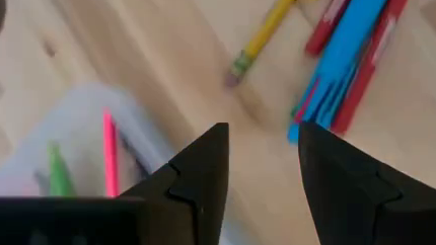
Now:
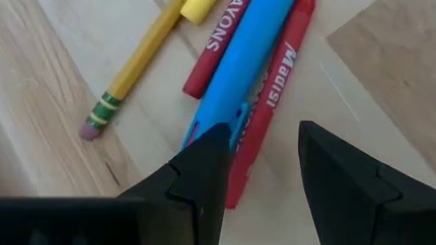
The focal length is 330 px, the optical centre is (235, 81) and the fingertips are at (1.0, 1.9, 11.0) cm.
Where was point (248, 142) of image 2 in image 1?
[356, 90]
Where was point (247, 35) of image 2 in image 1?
[359, 11]
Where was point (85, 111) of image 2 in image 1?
[226, 66]
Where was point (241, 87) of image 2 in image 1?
[353, 50]
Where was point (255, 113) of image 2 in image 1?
[361, 69]
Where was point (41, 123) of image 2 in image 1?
[189, 73]
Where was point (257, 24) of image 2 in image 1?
[366, 2]
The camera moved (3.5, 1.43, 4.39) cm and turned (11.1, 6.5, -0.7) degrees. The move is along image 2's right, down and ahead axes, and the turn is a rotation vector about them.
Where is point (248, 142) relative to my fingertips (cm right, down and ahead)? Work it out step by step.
Match in image 1: (356, 90)
Lens distortion: small
Without the rotation = (356, 90) rotated by (-11.1, -6.5, 0.7) degrees = (317, 155)
Parallax in x = 317 - 248 = 69 px
Pixels from centre = 317 - 235 = 82 px
Depth = (focal length × move right - pixels from centre × move ahead) / parallax = (330 × 3.5 - 82 × 4.39) / 69 = (1155 - 359.98) / 69 = 795.02 / 69 = 11.5 cm
Right of the camera = (x - centre x) × depth / focal length = (248 - 235) × 11.5 / 330 = 0.5 cm
Down from the camera = (y - centre y) × depth / focal length = (142 - 81) × 11.5 / 330 = 2.1 cm
Offset = (right, down, depth) - fingertips = (0.5, 2.1, 11.5) - (1.0, 1.9, 11.0) = (-0.5, 0.2, 0.5) cm
If I closed now, would that point be between the fingertips? maybe
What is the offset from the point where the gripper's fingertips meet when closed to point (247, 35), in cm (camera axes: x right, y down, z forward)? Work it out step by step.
Match in image 1: (359, 11)
Lens distortion: small
Without the rotation = (359, 11) rotated by (-11.1, -6.5, 0.7) degrees = (316, 78)
Parallax in x = 316 - 247 = 69 px
Pixels from centre = 316 - 235 = 81 px
Depth = (focal length × move right - pixels from centre × move ahead) / parallax = (330 × 3.5 - 81 × 4.39) / 69 = (1155 - 355.59) / 69 = 799.41 / 69 = 11.6 cm
Right of the camera = (x - centre x) × depth / focal length = (247 - 235) × 11.6 / 330 = 0.4 cm
Down from the camera = (y - centre y) × depth / focal length = (35 - 81) × 11.6 / 330 = -1.6 cm
Offset = (right, down, depth) - fingertips = (0.4, -1.6, 11.6) - (1.0, 1.9, 11.0) = (-0.6, -3.5, 0.6) cm
If I closed now, would that point be between the fingertips? no
